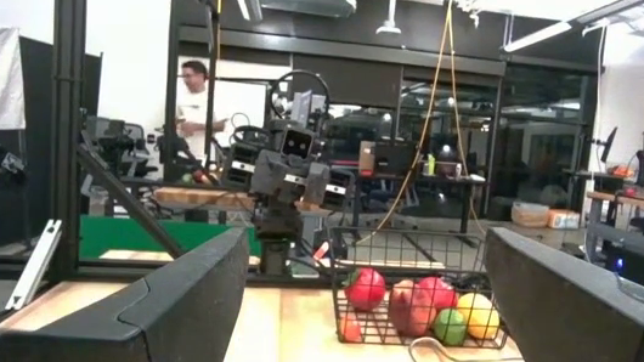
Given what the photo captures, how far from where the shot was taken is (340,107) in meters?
4.700

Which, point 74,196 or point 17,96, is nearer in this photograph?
point 74,196

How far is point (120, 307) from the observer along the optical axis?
0.212 ft

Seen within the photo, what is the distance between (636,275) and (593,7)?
2298mm

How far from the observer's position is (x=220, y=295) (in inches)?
3.46

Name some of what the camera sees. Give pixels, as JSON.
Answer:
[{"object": "person", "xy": [199, 94]}]

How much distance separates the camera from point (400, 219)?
4.715 metres

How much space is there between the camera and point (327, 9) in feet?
14.502

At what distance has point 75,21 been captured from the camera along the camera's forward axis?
2.203 feet

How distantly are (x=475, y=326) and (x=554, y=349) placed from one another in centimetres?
54.4

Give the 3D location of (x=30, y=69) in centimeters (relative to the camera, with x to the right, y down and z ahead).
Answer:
(-236.5, -90.6, 328.9)

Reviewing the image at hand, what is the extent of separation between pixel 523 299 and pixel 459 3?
5.249m

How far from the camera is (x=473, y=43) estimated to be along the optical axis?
4.785 m

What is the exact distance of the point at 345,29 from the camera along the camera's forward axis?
4663 millimetres

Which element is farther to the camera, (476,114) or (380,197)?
(476,114)

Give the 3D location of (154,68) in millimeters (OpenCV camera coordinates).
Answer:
(-1546, -1044, 3720)

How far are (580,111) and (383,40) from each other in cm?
270.9

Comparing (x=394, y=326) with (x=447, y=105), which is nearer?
(x=394, y=326)
